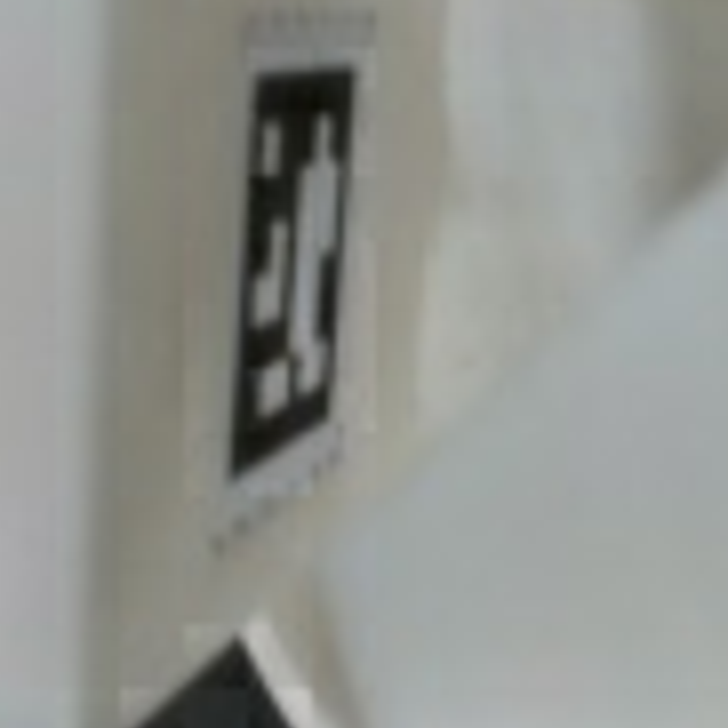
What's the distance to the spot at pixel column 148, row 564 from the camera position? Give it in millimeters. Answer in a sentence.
Seen from the camera, the spot at pixel column 148, row 564 lies at a depth of 98 millimeters.
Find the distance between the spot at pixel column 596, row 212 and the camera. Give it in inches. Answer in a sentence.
From where the picture was taken, the spot at pixel column 596, row 212 is about 7 inches away.
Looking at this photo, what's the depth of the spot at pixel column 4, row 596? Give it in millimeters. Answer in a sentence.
Relative to the camera, the spot at pixel column 4, row 596 sits at a depth of 91 millimeters.
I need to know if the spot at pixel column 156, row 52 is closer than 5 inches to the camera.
yes
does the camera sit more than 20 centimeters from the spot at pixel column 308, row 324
no
